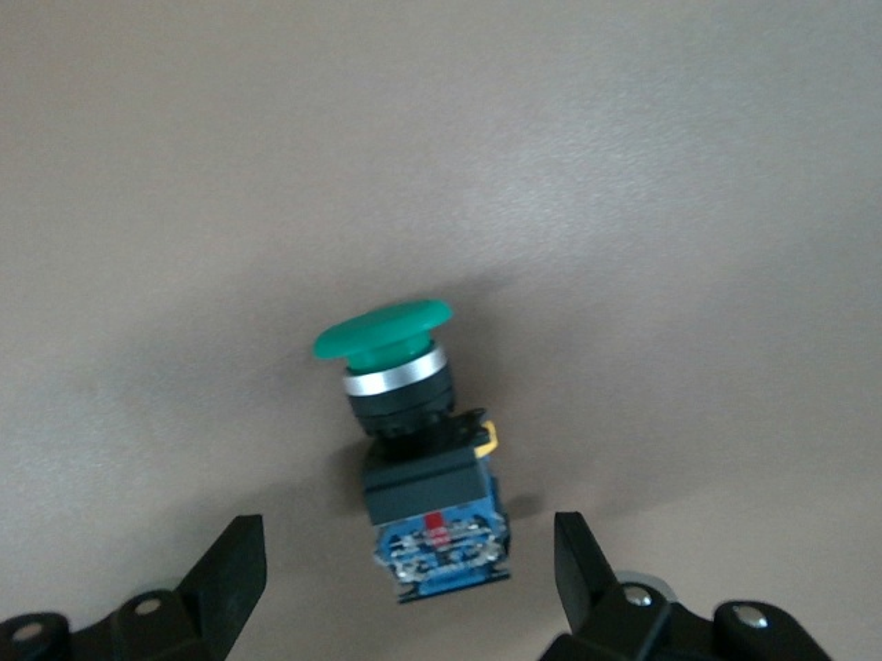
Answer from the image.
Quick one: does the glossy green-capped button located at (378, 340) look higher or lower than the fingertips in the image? Higher
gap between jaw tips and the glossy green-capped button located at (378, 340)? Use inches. Approximately 2.4 in
